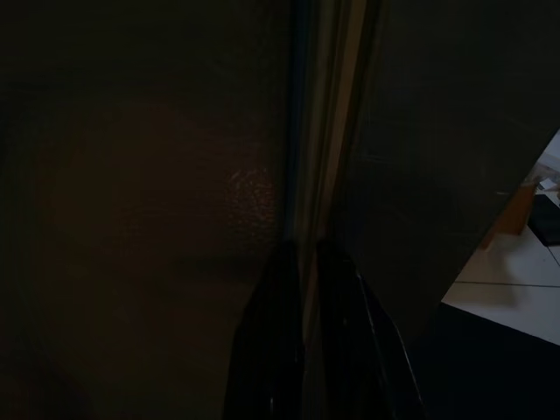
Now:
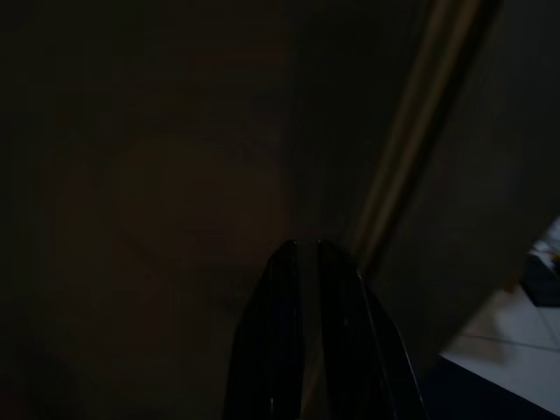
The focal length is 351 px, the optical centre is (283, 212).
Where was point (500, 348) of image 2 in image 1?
[509, 291]
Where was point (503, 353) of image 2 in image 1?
[513, 295]
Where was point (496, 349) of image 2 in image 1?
[506, 293]
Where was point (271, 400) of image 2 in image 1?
on the gripper
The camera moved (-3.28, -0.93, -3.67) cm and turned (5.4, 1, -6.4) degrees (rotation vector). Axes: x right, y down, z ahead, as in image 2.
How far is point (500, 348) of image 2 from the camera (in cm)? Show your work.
Same point in image 1: (509, 291)
Lens distortion: small
With the camera's turn undone = (509, 291) rotated by (-5.4, -1, 6.4) degrees = (495, 351)
Disparity in x = 495 - 500 = -5 px, too small to triangulate
Estimated depth ≈ 90.2 cm
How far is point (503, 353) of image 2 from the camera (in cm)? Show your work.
Same point in image 1: (513, 295)
Lens distortion: small
With the camera's turn undone = (513, 295) rotated by (-5.4, -1, 6.4) degrees = (499, 355)
Disparity in x = 499 - 503 = -4 px, too small to triangulate
Estimated depth ≈ 89.3 cm
